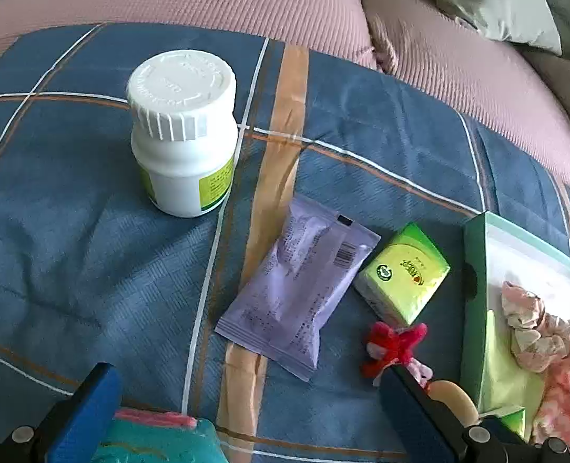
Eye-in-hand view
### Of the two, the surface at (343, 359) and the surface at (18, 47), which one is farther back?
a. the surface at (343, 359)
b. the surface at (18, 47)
b

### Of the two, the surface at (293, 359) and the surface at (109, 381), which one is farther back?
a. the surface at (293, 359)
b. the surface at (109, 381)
a

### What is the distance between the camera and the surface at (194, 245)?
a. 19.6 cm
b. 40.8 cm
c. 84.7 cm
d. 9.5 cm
a

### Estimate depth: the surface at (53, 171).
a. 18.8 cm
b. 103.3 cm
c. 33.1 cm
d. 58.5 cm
a

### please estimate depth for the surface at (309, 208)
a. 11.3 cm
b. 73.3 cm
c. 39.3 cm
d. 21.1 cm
d

